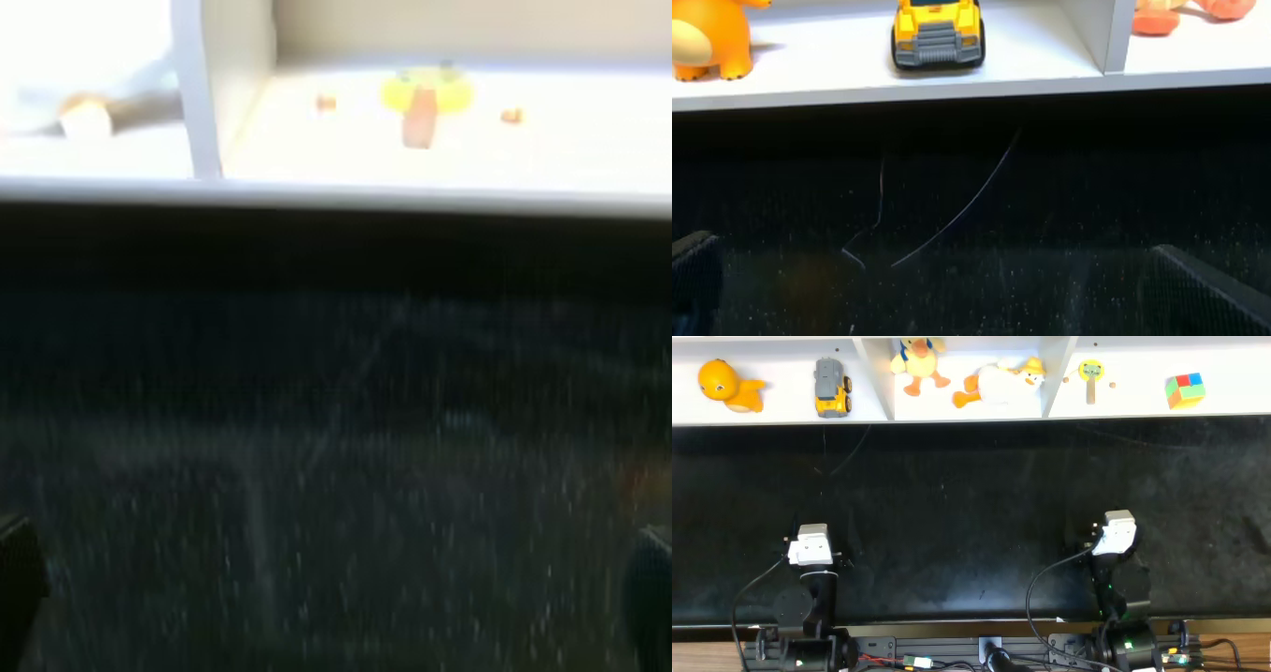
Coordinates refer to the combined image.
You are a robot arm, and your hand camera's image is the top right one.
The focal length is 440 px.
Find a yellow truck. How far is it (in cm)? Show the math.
Pixel: (939, 7)
Opposite edges: (896, 7), (978, 4)
Apparent size = √((978 − 896)² + (7 − 4)²) = 82 px
Actual size ≈ 5.5 cm
Distance = focal length × actual size / apparent size = 440 × 5.5 / 82 = 29.5 cm
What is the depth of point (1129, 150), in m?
0.358
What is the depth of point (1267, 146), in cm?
34.3
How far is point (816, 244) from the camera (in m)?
0.307
